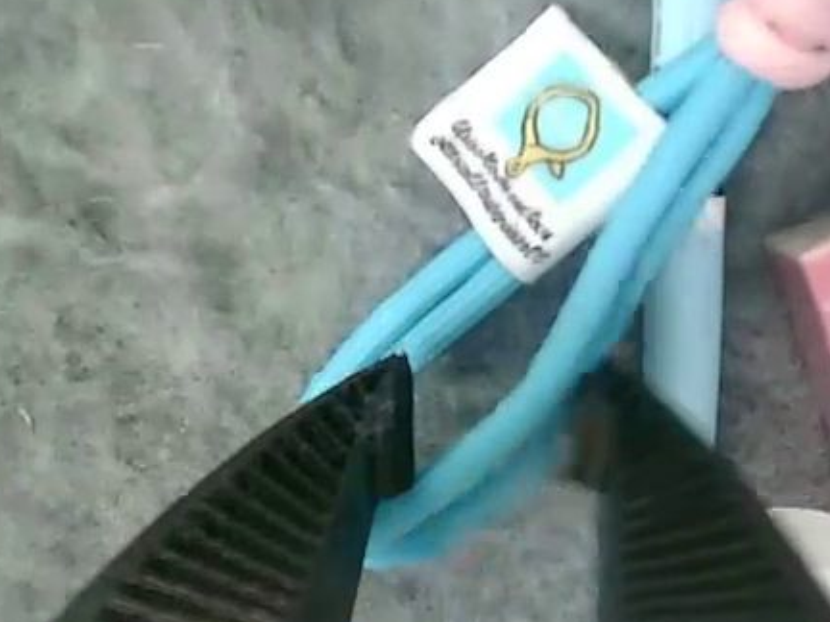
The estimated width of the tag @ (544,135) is 29 millimeters.
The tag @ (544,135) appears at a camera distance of 121 millimeters.
